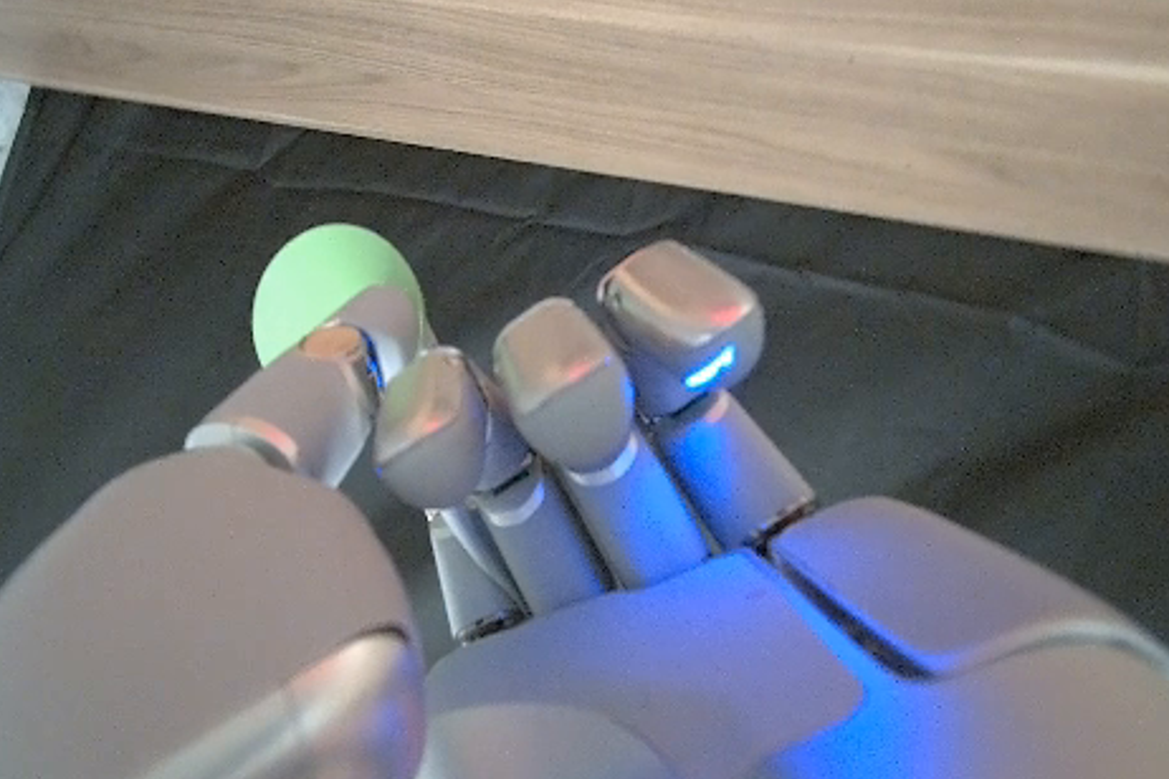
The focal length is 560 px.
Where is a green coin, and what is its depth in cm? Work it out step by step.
Position in the image: (340, 259)
Opposite edges: (253, 307), (402, 260)
Apparent size = sqrt((402 - 253)^2 + (307 - 260)^2) = 156 px
Actual size ≈ 3.5 cm
Distance from the camera = focal length * actual size / apparent size = 560 * 3.5 / 156 = 12.6 cm
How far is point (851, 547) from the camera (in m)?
0.073
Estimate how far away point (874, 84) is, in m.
0.351
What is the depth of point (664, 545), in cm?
9.2
